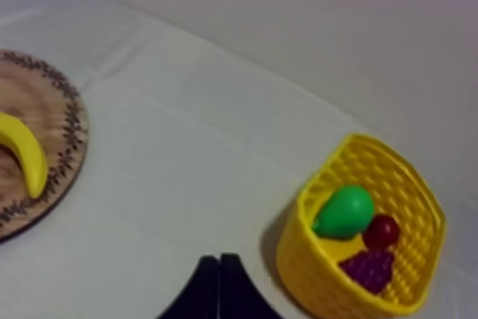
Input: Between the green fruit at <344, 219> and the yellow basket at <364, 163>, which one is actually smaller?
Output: green fruit
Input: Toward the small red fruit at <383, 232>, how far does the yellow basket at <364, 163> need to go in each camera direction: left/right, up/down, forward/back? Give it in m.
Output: 0.023 right / 0.090 down / 0.015 back
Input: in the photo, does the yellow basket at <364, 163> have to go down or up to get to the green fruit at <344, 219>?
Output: down
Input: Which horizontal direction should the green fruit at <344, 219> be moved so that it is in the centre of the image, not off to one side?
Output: left
